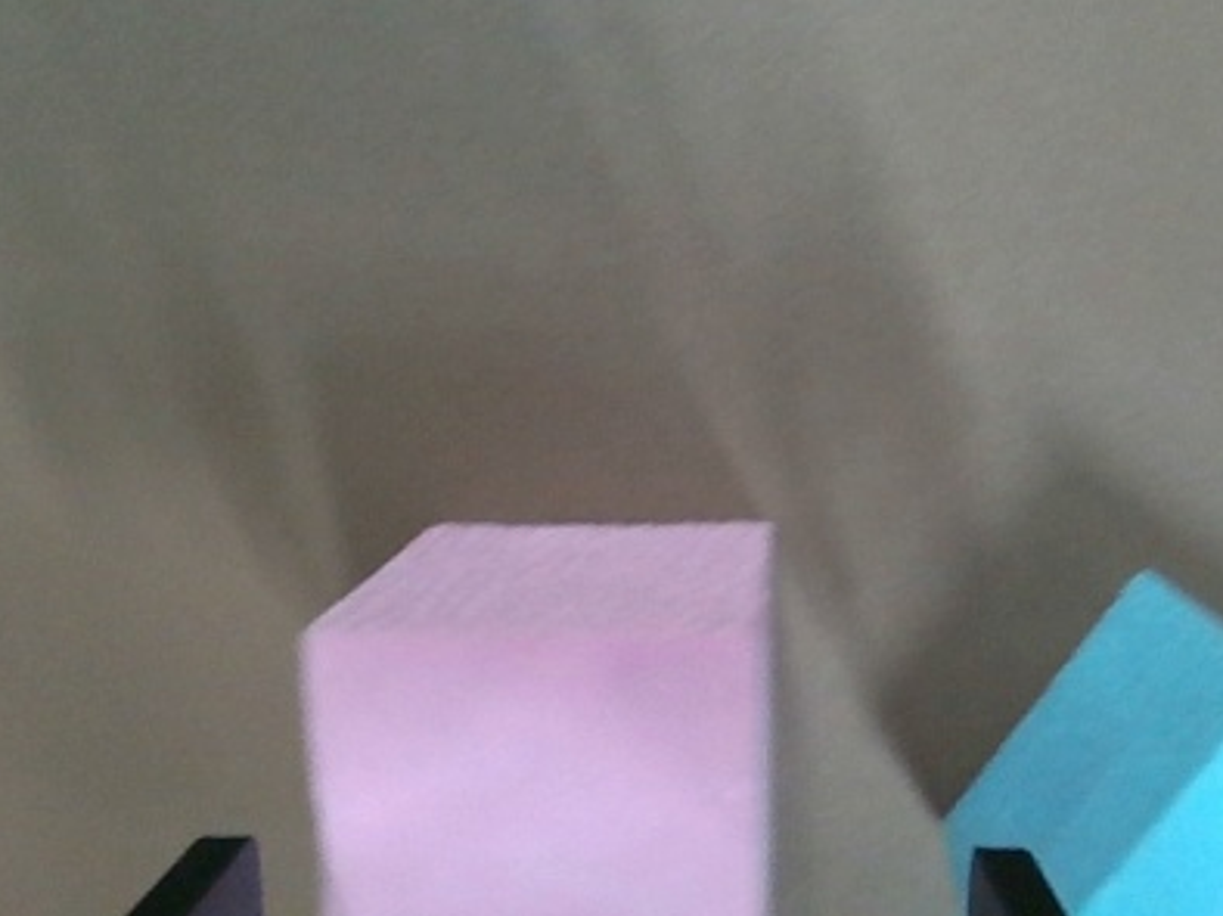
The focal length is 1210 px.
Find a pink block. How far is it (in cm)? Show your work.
Pixel: (544, 790)
Edge pixels: (311, 802), (768, 802)
Size in the image = 768 - 311 = 457 px
True size: about 6.1 cm
Depth = focal length * true size / size in the image = 1210 * 6.1 / 457 = 16.2 cm
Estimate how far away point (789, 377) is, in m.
0.204
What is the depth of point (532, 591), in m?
0.174
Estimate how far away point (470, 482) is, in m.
0.212
